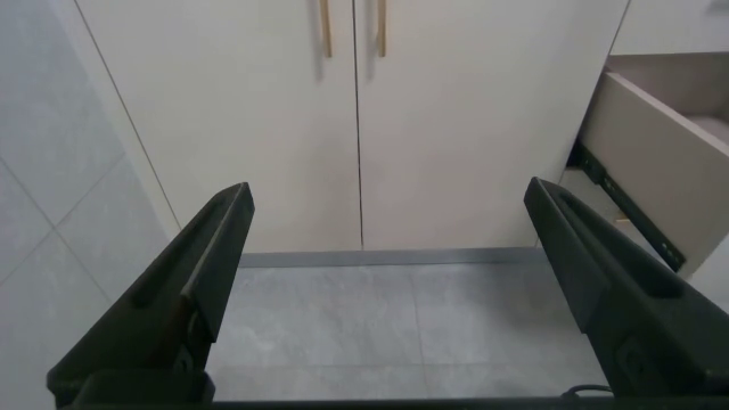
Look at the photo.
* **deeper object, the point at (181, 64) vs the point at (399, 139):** The point at (399, 139)
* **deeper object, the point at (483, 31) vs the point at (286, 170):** The point at (286, 170)
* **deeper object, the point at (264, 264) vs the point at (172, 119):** The point at (264, 264)
